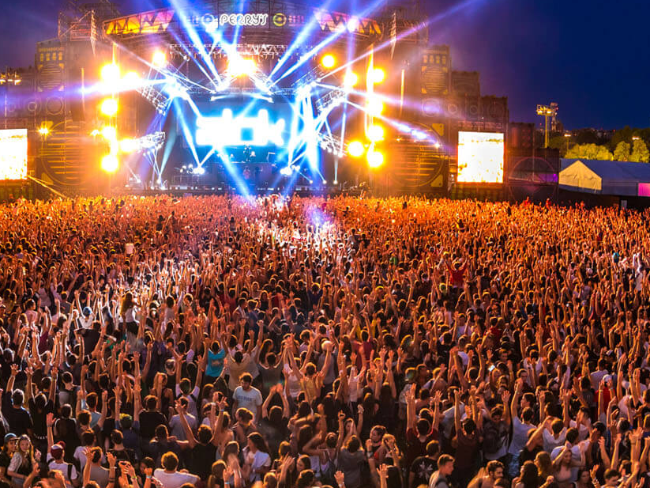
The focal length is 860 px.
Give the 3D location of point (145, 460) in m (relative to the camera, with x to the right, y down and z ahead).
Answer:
(-1.34, 1.61, 6.36)

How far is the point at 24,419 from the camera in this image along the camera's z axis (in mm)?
6844

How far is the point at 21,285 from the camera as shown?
39.5 ft

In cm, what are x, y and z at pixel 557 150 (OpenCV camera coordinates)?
(1354, -551, 5155)

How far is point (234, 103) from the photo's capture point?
35.5m

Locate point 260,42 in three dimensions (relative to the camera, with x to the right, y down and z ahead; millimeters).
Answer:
(-2581, -7962, 33576)

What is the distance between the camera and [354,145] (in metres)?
37.0

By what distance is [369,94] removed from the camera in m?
34.8

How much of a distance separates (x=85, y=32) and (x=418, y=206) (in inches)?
772

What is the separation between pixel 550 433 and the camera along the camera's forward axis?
6681 millimetres

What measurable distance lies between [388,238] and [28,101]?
2745 centimetres

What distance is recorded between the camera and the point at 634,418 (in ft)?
24.0

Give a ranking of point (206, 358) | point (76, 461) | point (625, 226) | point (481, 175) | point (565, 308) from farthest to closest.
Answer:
1. point (481, 175)
2. point (625, 226)
3. point (565, 308)
4. point (206, 358)
5. point (76, 461)

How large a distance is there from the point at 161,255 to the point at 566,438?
9.77 m

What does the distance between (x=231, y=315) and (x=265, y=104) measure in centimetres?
2644

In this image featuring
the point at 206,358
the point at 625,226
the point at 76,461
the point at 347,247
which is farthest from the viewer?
the point at 625,226

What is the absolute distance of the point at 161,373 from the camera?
7177mm

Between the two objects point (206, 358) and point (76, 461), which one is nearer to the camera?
point (76, 461)

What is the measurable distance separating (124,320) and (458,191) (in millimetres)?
26268

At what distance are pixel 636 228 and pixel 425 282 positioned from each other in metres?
9.75

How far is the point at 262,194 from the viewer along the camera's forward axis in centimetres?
3399

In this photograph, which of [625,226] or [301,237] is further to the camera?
[625,226]

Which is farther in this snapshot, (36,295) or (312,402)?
(36,295)
